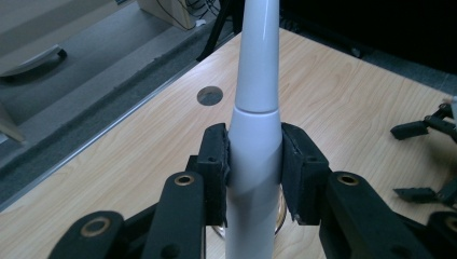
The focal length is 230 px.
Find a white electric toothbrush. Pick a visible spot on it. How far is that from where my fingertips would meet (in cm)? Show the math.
Where the fingertips would meet: at (248, 145), depth: about 11.4 cm
White electric toothbrush: at (254, 132), depth: about 8.7 cm
Ahead = object depth - fingertip depth = 8.7 - 11.4 = -2.7 cm
Right of the fingertips: about 0.0 cm
Down from the fingertips: about -0.6 cm
Straight-line distance = sqrt(ahead^2 + right^2 + down^2) = sqrt((-2.7)^2 + 0.0^2 + (-0.6)^2) = 2.8 cm
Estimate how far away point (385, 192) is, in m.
0.310
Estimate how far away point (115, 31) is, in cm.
166.9
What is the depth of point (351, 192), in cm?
6.5
